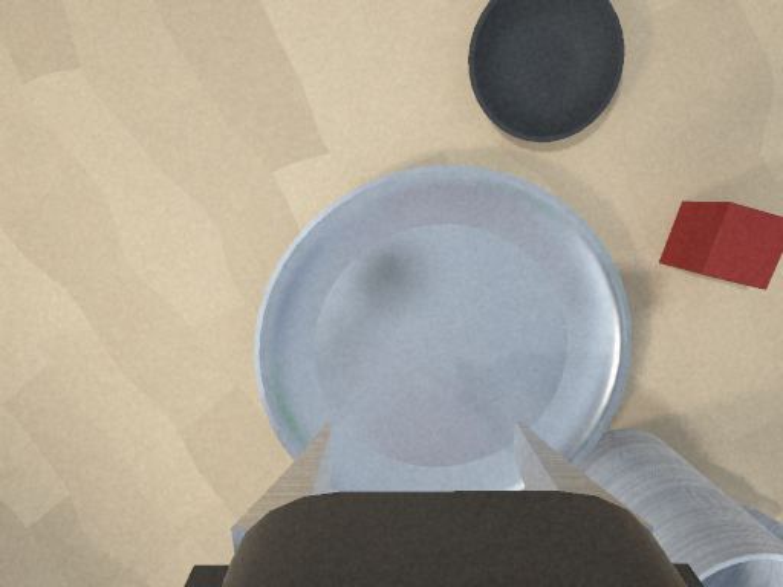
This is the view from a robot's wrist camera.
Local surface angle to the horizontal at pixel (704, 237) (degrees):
90
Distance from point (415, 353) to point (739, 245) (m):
0.195
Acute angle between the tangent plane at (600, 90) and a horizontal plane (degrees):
55
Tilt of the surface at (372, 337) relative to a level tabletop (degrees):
0
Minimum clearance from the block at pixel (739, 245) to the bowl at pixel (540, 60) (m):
0.082
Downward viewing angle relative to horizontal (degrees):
78
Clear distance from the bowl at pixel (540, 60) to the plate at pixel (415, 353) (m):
0.019
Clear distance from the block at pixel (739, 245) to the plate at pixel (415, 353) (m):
0.033
